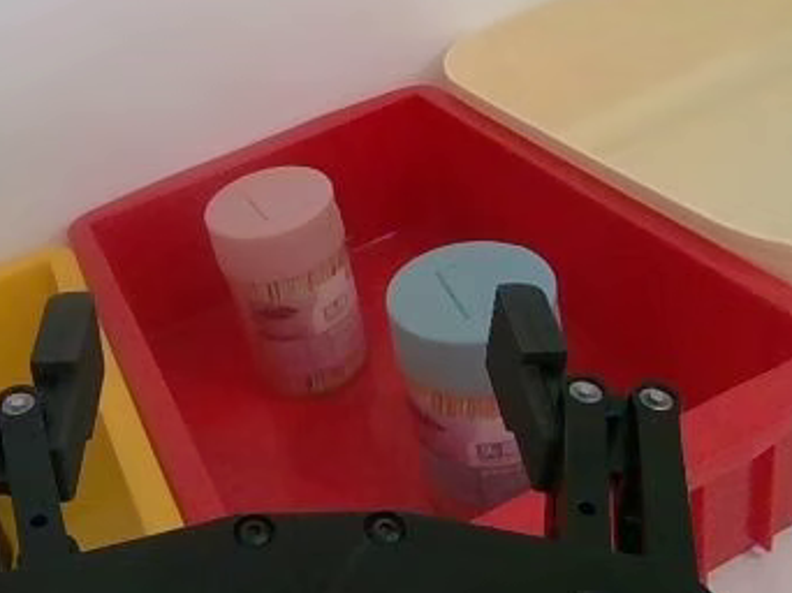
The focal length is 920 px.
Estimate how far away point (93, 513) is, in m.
0.344
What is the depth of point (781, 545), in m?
0.283
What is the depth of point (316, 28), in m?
0.430
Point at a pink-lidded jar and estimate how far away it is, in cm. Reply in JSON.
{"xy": [274, 221], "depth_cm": 34.5}
